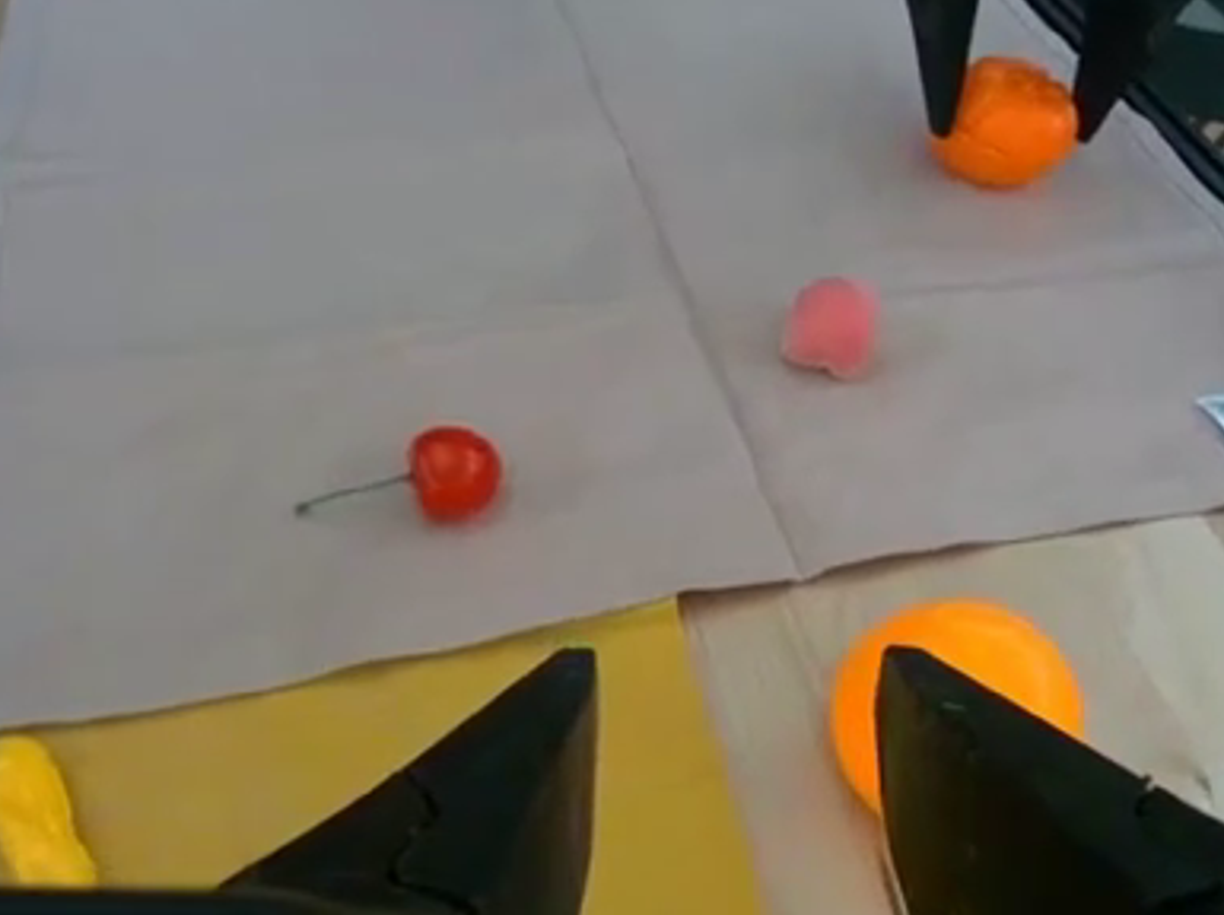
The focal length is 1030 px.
**Question:** Scanning the photo from its left edge to its right, does the centre come before or after the yellow cloth near (198,783)?
**Answer:** after

**Question:** Would you need to subtract from the orange ball near (1012,138)'s x-coordinate to reach the centre's x?
**Answer:** yes

